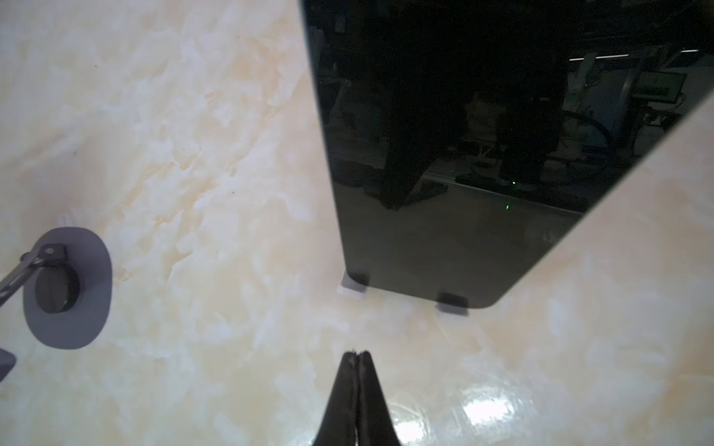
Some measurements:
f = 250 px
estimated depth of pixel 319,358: 14.8 centimetres
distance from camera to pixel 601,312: 12.3 centimetres
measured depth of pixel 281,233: 15.6 centimetres
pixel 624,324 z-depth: 12.1 centimetres
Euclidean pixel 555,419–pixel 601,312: 5.5 centimetres
